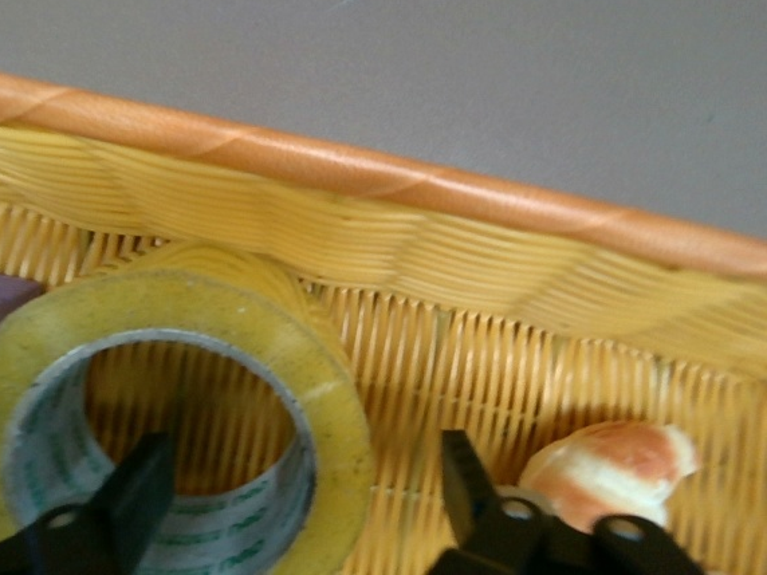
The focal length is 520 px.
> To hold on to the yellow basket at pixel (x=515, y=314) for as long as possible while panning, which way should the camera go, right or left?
right
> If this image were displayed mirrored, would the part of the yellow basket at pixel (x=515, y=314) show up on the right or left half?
left
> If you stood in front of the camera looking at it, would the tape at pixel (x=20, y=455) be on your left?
no
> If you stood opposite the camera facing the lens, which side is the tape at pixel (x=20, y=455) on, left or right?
right
